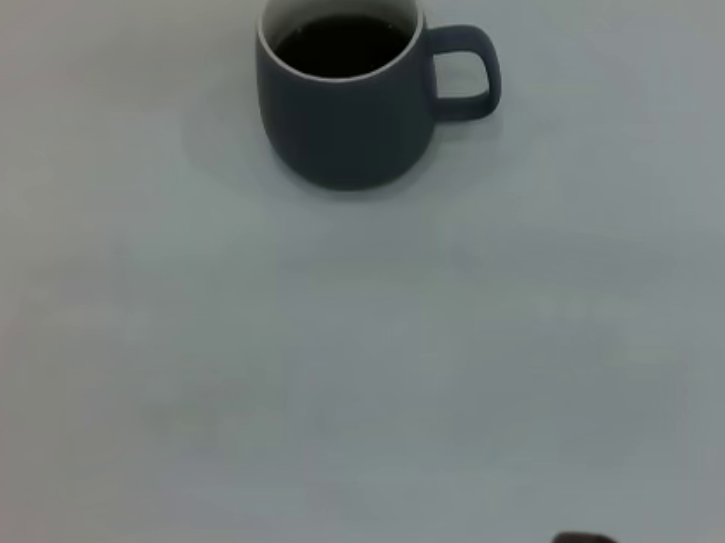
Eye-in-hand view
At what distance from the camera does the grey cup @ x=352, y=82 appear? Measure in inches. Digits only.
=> 20.2
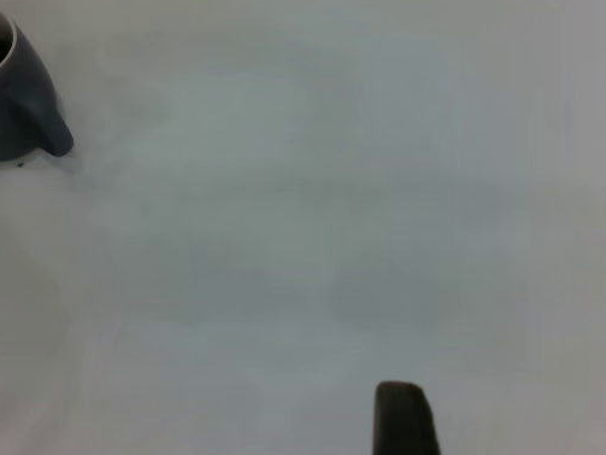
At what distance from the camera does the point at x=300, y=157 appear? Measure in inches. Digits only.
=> 22.8
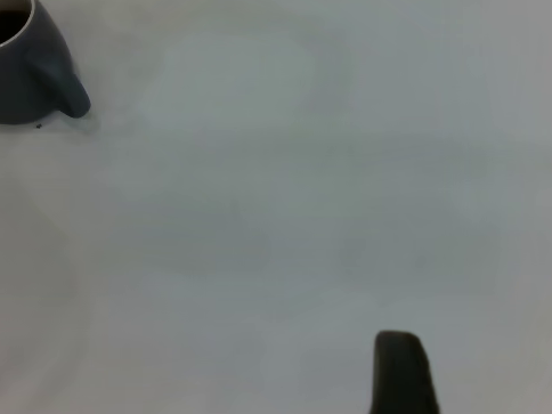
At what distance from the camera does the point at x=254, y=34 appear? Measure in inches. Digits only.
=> 24.5
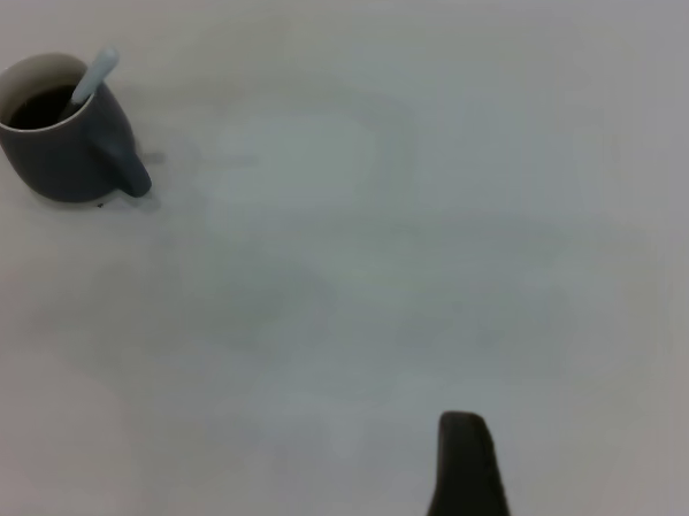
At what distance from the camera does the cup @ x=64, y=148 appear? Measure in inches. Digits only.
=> 20.7
